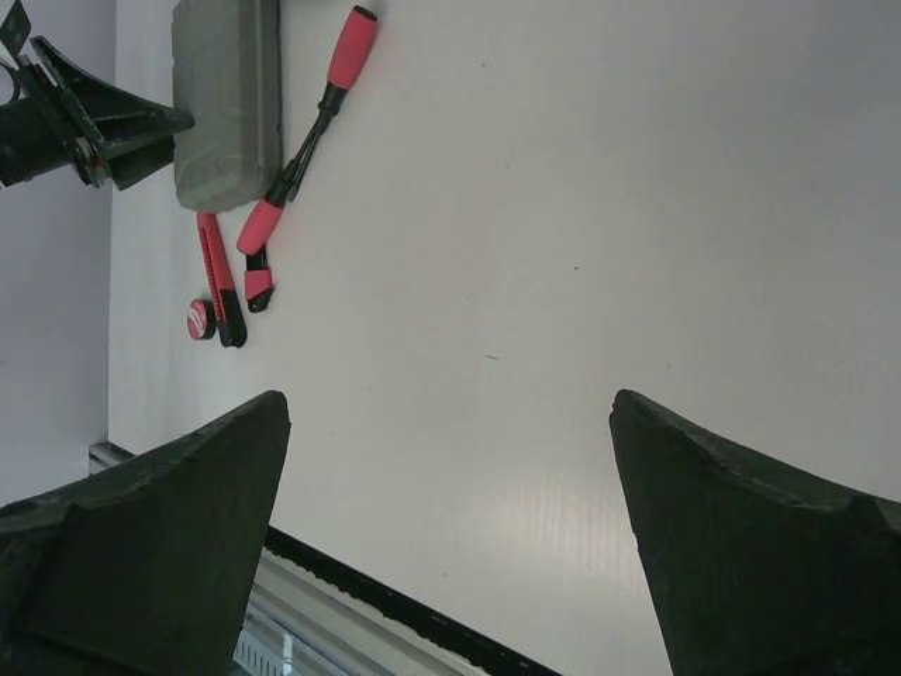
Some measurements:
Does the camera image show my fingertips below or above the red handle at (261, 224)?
The fingertips appear below the red handle at (261, 224) in the camera image.
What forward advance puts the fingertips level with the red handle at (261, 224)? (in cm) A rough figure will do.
30 cm in the pointing direction.
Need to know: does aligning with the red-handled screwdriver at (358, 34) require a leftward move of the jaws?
yes
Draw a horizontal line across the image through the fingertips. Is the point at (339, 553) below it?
Yes.
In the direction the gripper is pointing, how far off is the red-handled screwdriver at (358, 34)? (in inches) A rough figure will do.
Roughly 13 in.
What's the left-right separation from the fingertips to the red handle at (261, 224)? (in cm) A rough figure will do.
Should be 17 cm left.
